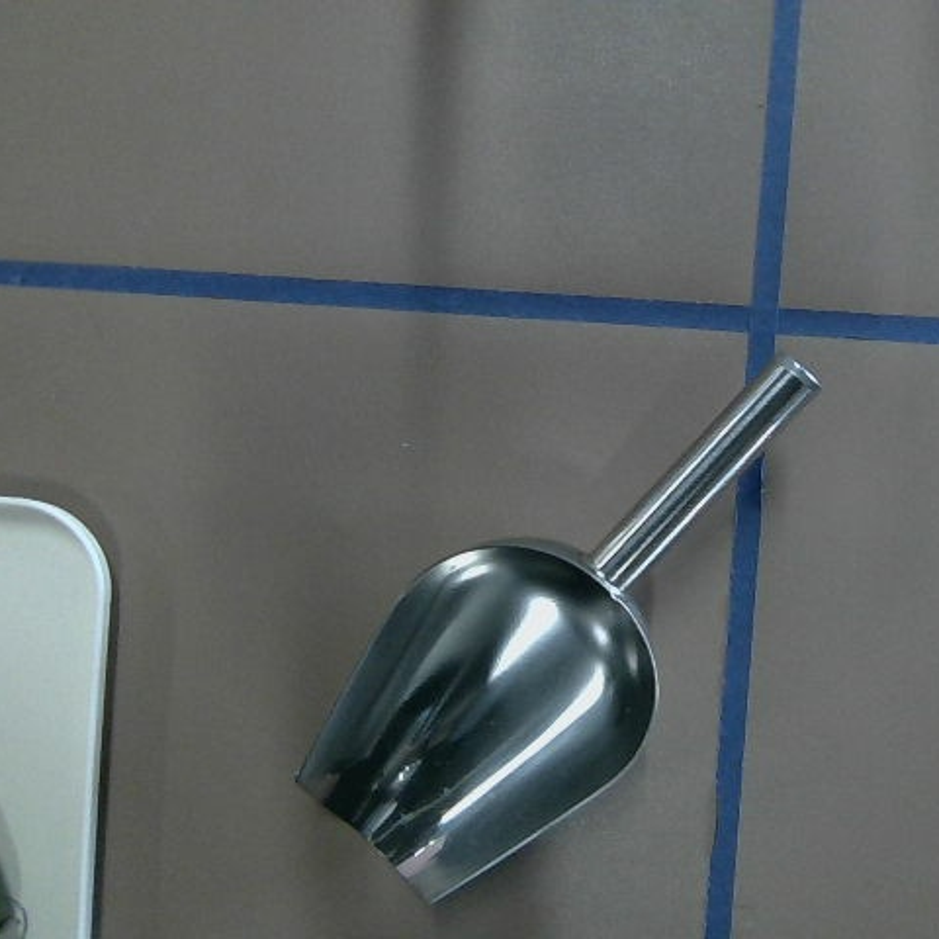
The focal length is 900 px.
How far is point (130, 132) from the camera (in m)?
0.348
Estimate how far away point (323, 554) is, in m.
0.350
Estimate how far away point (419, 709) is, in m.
0.322
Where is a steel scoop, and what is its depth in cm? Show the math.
Pixel: (488, 724)
Edges: (367, 838), (805, 369)
Span in pixels = sqrt((805 - 367)**2 + (838 - 369)**2) = 642 px
True span ~ 23.2 cm
Distance from the camera = focal length * true span / span in pixels = 900 * 23.2 / 642 = 32.5 cm
